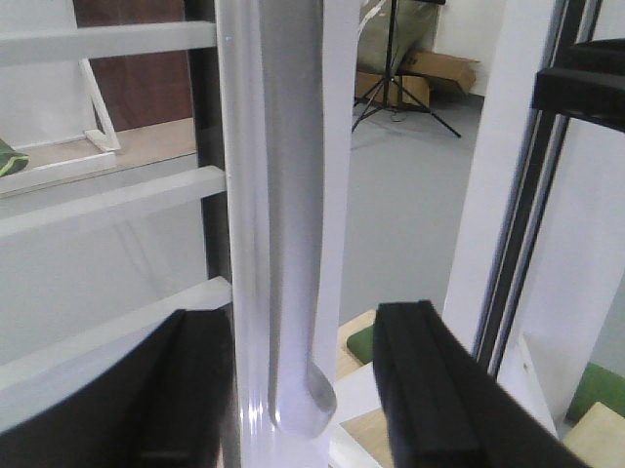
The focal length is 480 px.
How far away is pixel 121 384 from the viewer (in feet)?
0.269

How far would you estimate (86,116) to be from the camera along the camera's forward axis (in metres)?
0.209

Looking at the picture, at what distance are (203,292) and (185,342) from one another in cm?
18.6

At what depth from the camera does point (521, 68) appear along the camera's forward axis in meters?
0.459

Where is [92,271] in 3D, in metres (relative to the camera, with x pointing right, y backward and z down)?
(-0.103, -0.237, 0.028)

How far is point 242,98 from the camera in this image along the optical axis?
9.35 inches

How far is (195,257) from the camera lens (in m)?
0.268

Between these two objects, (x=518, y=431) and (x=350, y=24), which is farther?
(x=350, y=24)

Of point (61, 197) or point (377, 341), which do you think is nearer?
point (377, 341)

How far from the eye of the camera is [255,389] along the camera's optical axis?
0.320 meters

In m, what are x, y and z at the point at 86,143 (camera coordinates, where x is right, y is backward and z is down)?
(-0.095, -0.214, -0.031)

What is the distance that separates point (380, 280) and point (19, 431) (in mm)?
1732

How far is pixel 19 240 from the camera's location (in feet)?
0.678

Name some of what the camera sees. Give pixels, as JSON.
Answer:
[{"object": "handle", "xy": [291, 224]}]

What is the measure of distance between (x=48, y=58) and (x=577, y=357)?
3.296ft

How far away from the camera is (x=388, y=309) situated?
0.106 metres

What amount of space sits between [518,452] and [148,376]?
0.193ft

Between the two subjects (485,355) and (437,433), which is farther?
(485,355)
